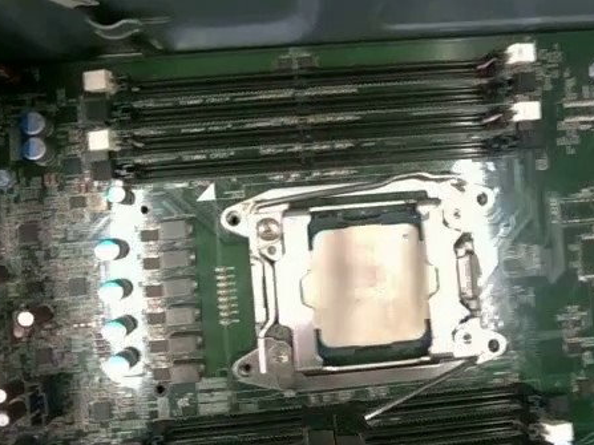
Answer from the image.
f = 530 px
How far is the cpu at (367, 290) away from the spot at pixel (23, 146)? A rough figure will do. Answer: 13 cm.
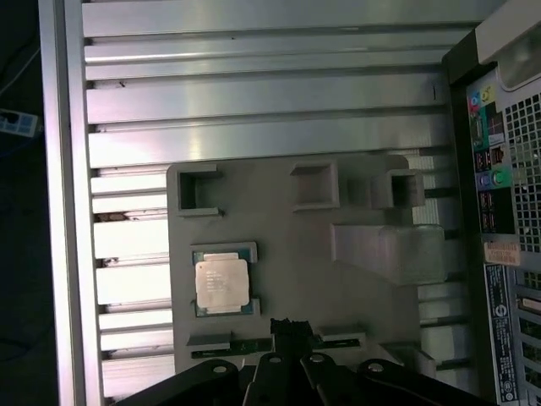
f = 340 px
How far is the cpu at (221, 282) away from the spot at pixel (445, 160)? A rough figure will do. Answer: 23 cm.
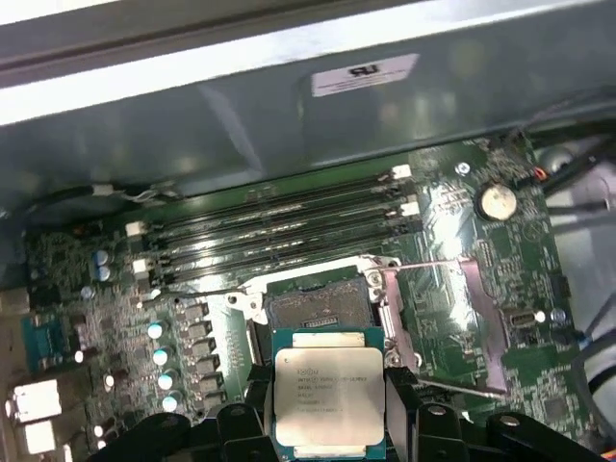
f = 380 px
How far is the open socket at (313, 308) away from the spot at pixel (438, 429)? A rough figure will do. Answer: 12 cm.
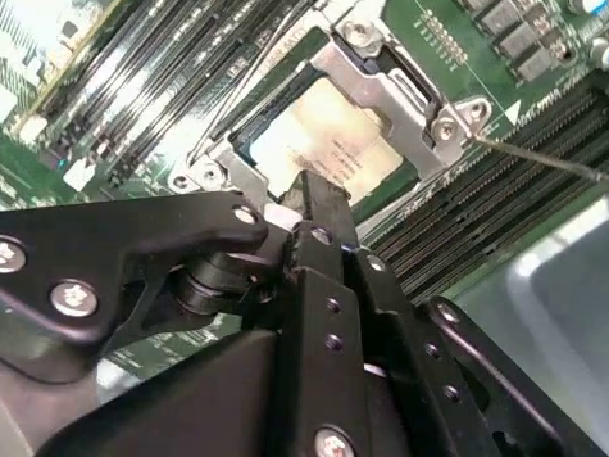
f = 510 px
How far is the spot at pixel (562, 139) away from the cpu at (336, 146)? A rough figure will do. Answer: 8 cm.
